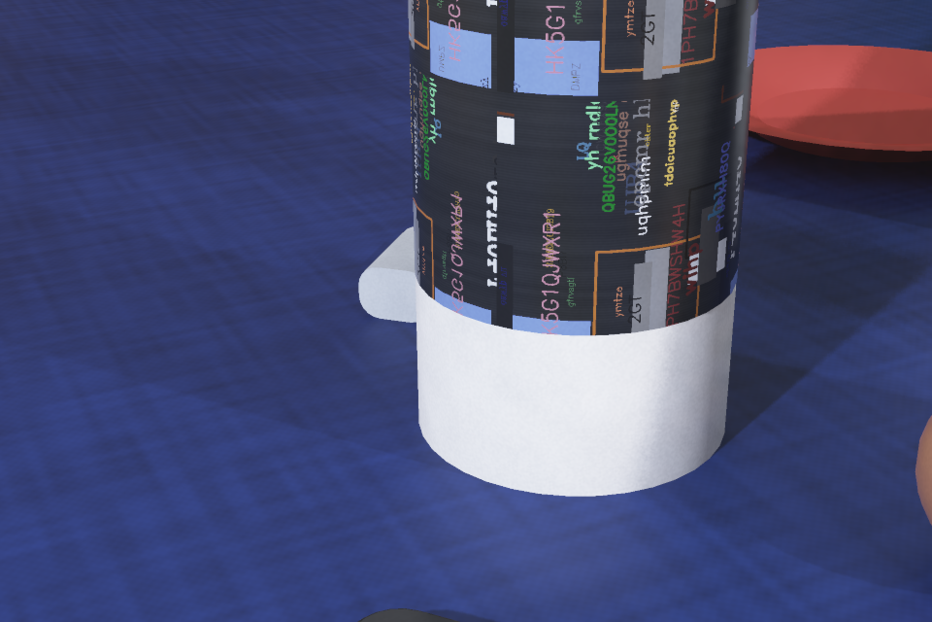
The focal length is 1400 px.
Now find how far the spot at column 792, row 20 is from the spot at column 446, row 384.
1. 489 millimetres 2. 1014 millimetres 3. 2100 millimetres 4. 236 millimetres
1.
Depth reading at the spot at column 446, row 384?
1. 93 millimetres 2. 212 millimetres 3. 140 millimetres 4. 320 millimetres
4.
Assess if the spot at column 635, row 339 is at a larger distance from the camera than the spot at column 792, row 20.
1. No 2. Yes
1.
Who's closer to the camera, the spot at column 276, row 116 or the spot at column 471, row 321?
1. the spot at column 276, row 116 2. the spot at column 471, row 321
2.
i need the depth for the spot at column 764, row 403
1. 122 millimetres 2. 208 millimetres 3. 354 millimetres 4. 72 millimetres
3.
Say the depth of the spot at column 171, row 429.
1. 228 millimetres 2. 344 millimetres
2.
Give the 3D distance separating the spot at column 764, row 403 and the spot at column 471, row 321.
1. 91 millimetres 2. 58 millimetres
1.
